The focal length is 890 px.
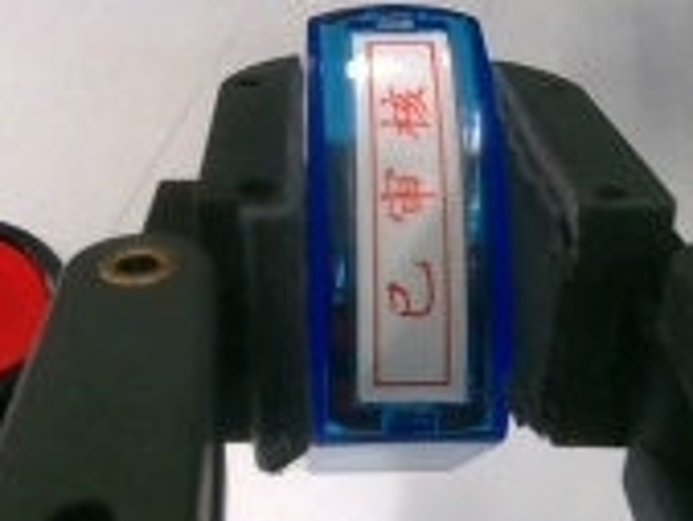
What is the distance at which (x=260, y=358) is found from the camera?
93 millimetres

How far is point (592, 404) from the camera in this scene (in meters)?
0.094

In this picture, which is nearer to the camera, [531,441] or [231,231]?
[231,231]

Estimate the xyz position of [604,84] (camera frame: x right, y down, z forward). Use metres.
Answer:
(0.104, -0.072, 0.359)

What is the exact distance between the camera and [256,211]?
86 millimetres

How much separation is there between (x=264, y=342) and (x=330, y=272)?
13mm

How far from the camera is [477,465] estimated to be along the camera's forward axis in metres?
0.244

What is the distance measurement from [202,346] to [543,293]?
0.039m

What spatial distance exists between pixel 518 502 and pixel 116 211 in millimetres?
149

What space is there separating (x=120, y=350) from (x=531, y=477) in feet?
0.637

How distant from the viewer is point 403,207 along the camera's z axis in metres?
0.101

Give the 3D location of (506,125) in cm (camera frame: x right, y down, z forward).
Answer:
(1.9, -1.6, 10.6)

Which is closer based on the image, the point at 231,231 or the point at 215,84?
the point at 231,231

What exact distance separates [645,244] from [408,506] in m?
0.162

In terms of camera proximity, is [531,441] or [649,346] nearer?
[649,346]

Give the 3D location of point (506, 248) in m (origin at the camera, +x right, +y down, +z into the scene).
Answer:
(0.018, -0.001, 0.102)

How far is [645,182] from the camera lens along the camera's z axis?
0.088 m

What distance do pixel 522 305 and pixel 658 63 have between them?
30.8 centimetres

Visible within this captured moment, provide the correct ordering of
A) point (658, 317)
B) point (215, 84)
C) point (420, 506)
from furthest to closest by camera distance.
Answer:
1. point (215, 84)
2. point (420, 506)
3. point (658, 317)

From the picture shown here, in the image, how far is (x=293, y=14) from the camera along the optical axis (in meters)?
0.359

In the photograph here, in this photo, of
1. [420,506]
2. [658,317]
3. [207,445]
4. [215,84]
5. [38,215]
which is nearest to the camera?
[207,445]

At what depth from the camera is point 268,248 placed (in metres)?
0.087

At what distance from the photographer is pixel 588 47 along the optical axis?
0.373 metres
